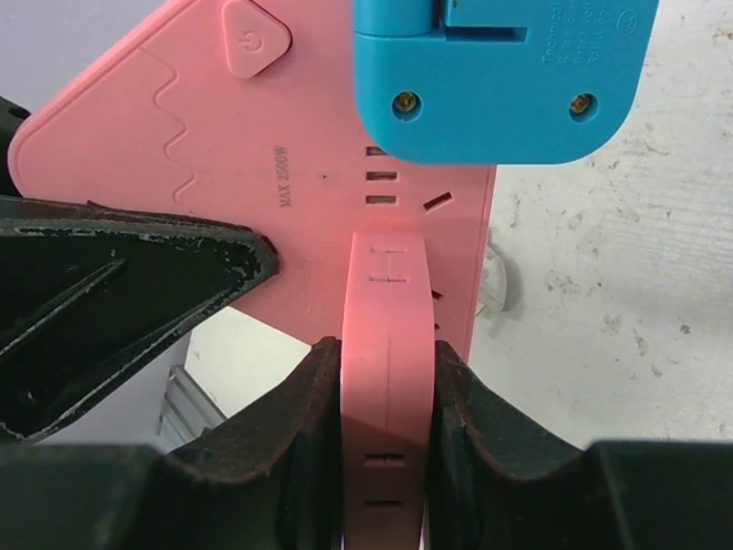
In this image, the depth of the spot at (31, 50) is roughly 55 centimetres.
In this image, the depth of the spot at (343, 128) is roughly 13 centimetres.
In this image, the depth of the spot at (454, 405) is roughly 9 centimetres.
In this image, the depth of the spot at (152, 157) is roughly 13 centimetres.
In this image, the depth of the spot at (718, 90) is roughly 23 centimetres.
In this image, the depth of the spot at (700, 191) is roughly 23 centimetres.
